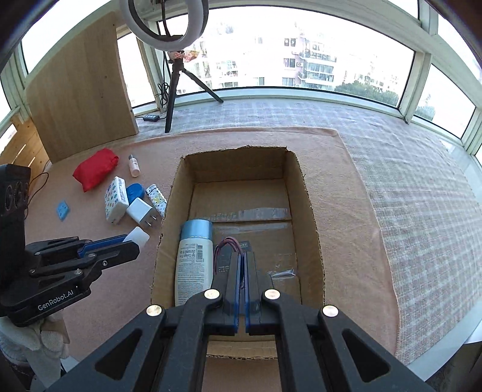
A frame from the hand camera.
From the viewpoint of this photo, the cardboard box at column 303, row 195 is 22 cm away.
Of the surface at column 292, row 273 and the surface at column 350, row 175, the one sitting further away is the surface at column 350, row 175.
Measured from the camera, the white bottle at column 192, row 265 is 20 cm away.
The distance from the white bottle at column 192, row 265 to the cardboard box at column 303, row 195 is 16 cm.
